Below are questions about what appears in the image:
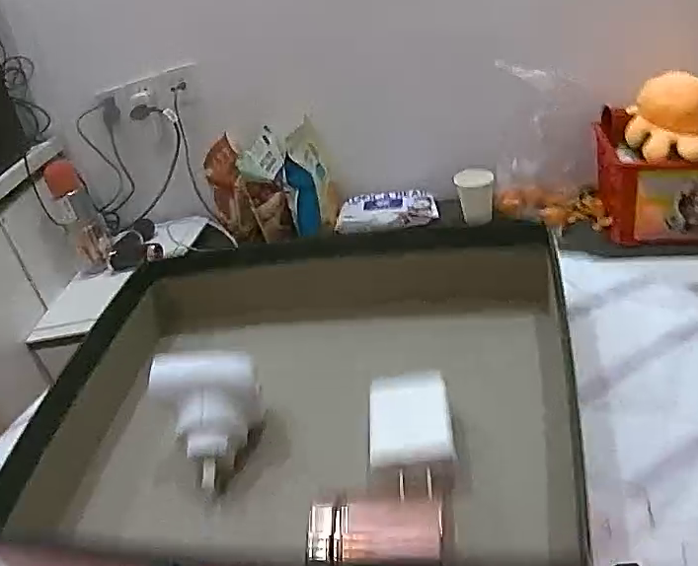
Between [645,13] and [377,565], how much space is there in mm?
1137

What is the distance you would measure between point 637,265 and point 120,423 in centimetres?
85.7

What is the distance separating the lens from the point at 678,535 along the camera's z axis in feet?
0.722

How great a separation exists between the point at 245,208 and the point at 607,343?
3.197ft

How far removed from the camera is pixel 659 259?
944 millimetres

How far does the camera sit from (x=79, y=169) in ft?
4.368

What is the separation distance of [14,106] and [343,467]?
4.345 feet

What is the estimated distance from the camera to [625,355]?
32.2 centimetres

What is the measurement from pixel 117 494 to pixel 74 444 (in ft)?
0.144

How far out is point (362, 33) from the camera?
1107 millimetres

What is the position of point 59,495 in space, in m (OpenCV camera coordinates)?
(-0.170, 0.114, 0.308)

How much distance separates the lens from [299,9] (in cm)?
109.8

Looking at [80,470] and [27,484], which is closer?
[27,484]

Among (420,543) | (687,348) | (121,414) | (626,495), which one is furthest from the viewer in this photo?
(121,414)

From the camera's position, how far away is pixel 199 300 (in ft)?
1.426

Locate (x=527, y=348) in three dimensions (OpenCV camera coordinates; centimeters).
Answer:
(10.4, 3.6, 34.4)

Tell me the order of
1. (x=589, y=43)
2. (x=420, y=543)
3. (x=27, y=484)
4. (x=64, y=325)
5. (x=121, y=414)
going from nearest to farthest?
(x=420, y=543) → (x=27, y=484) → (x=121, y=414) → (x=589, y=43) → (x=64, y=325)

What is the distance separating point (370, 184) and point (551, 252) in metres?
0.951

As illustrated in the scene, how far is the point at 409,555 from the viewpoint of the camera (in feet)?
0.654

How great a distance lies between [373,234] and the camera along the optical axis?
389 mm

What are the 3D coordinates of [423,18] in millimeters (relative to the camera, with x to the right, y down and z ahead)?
(128, -508, 1072)

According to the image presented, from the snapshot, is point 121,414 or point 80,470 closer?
point 80,470

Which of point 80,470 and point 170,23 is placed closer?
point 80,470
